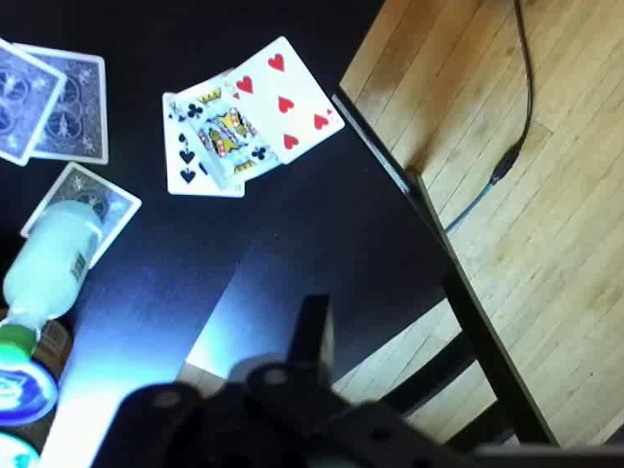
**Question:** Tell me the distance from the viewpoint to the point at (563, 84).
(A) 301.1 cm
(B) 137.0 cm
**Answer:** (B)

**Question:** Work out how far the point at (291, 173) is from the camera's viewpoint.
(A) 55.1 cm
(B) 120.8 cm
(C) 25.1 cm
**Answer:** (A)

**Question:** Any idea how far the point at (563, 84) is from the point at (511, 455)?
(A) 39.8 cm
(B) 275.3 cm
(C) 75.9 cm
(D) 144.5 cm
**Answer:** (D)

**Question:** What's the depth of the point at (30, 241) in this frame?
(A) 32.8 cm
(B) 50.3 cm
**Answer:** (B)

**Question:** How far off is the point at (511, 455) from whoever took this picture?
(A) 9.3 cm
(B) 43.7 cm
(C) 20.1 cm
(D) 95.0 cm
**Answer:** (A)

